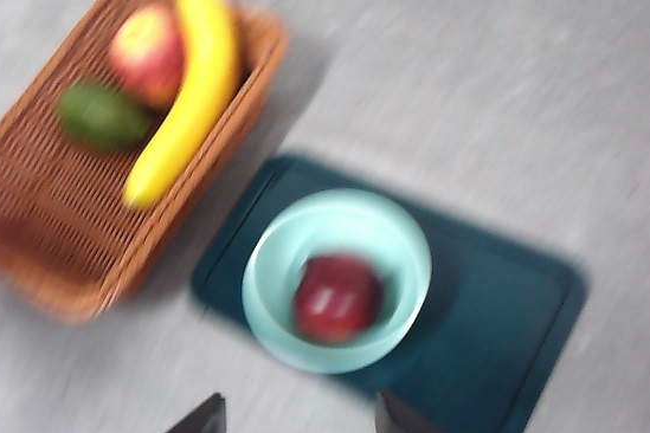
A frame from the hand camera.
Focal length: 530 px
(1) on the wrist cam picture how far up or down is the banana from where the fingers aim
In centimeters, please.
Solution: Up: 10.6 cm
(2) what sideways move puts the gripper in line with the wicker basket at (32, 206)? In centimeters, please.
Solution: Left: 23.4 cm
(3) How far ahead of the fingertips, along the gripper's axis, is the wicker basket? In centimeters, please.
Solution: 36.1 cm
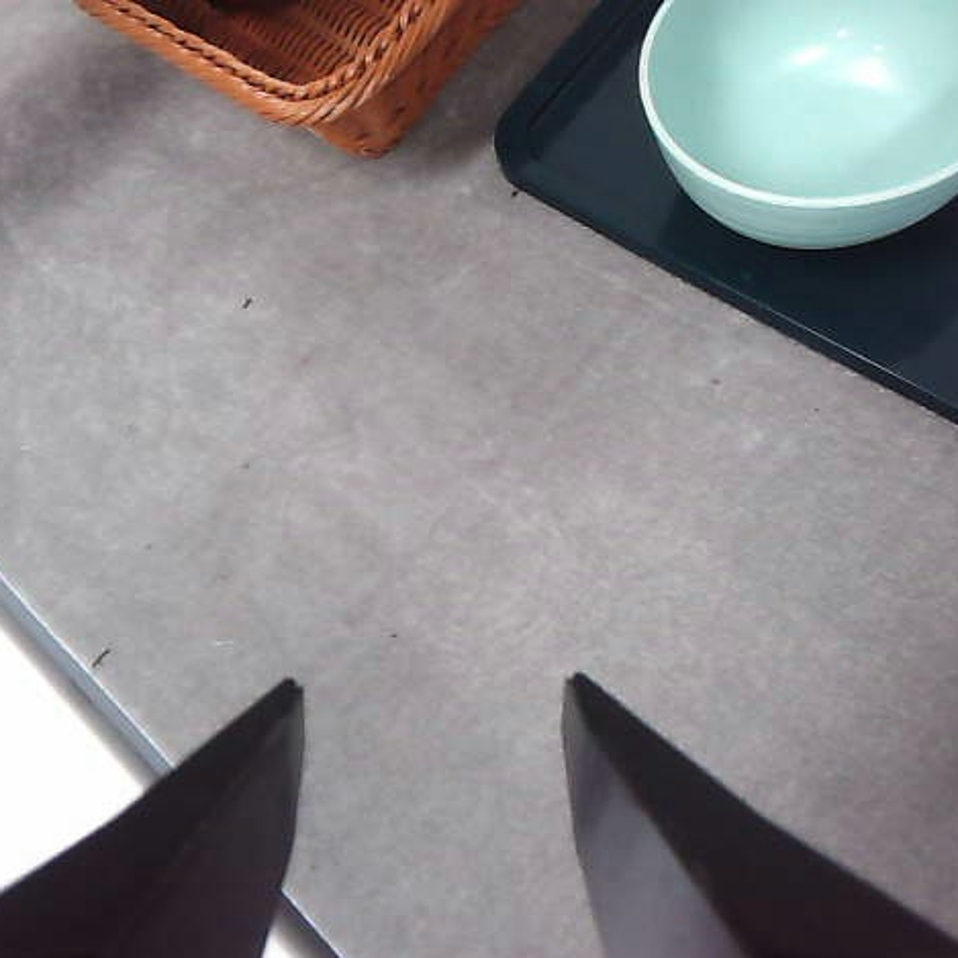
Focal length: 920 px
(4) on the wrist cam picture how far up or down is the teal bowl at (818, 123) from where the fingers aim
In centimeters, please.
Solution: Up: 7.4 cm
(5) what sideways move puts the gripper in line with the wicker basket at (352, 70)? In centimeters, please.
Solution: Left: 2.9 cm
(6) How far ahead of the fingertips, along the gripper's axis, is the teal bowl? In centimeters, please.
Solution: 26.4 cm
